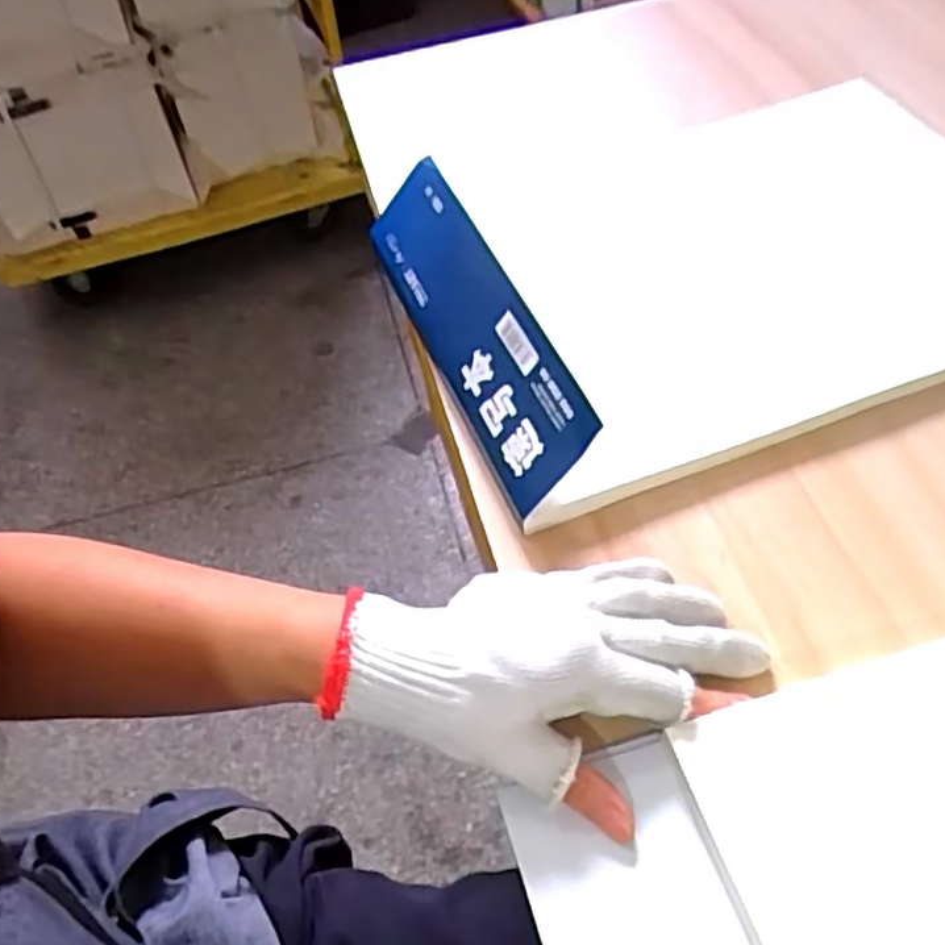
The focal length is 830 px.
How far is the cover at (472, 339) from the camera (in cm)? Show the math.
Edge pixels: (404, 182), (563, 476)
Real size ≈ 18.9 cm
Size in the image = √((563 − 404)² + (476 − 182)²) = 334 px
Depth = focal length × real size ÷ size in the image = 830 × 18.9 ÷ 334 = 47.0 cm
